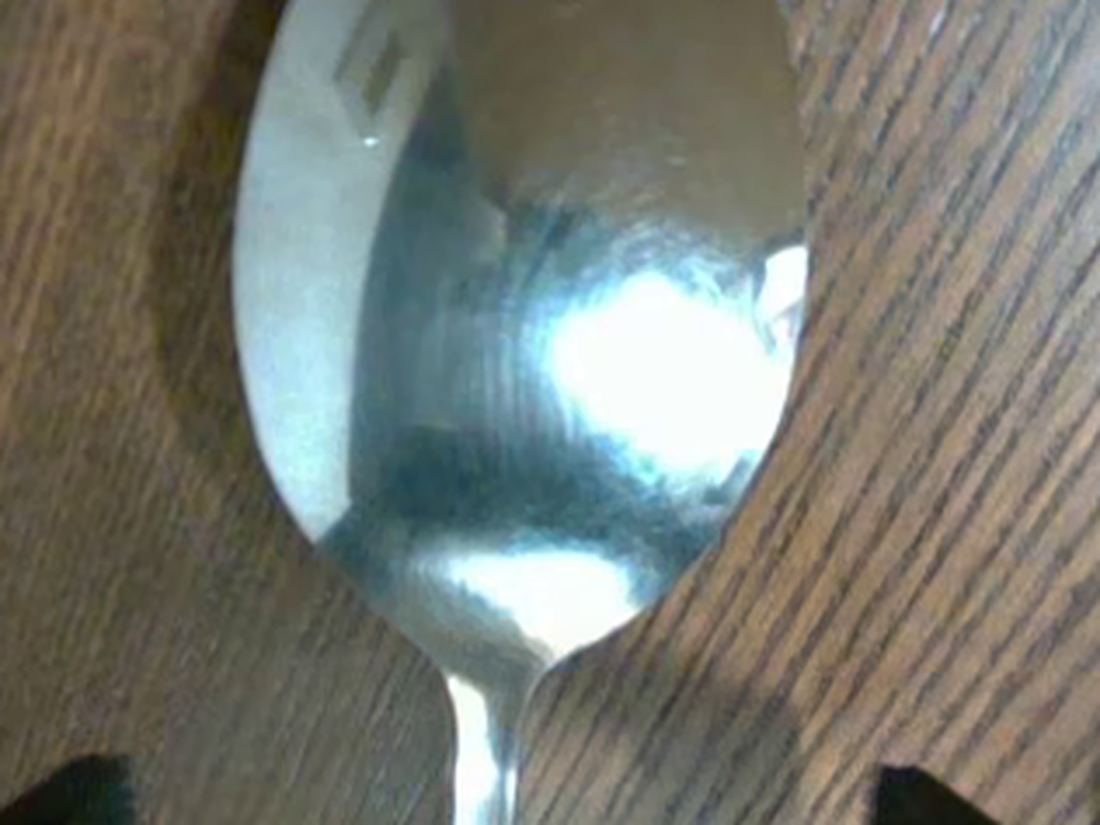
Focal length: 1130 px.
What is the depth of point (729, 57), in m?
0.085
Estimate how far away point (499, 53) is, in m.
0.086
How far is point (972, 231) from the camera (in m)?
0.089
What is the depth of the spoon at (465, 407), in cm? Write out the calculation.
Real size ≈ 4.1 cm
Edge pixels: (252, 407), (781, 407)
Size in the image = 781 − 252 = 529 px
Depth = focal length × real size / size in the image = 1130 × 4.1 / 529 = 8.8 cm
